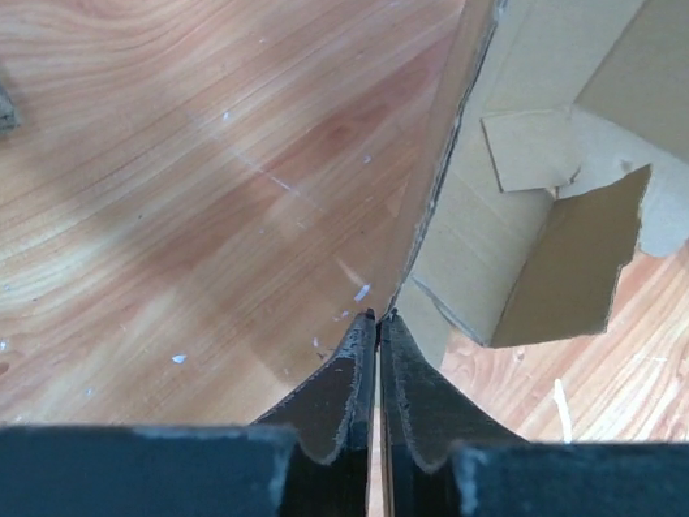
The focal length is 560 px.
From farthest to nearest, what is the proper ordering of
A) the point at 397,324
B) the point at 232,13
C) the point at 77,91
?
the point at 232,13 → the point at 77,91 → the point at 397,324

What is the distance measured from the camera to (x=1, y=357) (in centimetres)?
17.6

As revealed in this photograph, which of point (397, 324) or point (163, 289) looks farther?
point (163, 289)

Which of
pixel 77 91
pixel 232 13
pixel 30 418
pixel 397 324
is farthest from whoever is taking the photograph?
pixel 232 13

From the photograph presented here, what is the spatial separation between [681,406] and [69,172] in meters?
0.283

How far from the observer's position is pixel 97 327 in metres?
0.186

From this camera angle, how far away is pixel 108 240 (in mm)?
192

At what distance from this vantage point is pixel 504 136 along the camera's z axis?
0.250 m

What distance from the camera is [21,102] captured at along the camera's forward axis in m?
0.190

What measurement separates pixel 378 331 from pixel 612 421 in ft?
0.575

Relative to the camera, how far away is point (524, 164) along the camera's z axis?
0.250 metres

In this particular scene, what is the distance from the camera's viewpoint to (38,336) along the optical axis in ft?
0.592

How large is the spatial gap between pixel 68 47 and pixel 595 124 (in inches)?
8.78

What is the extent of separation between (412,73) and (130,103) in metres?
0.115

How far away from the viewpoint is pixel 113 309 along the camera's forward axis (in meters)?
0.189

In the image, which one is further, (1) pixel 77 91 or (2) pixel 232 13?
(2) pixel 232 13

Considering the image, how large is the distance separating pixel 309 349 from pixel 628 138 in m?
0.181

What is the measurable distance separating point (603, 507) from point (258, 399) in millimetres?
177

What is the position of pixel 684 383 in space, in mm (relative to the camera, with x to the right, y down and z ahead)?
(168, 62, 265)

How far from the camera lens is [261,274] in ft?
0.677

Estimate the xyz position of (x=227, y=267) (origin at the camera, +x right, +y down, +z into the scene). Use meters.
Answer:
(-0.041, 0.003, 0.203)

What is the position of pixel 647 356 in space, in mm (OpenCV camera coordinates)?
(146, 47, 260)

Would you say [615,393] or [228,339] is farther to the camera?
[615,393]
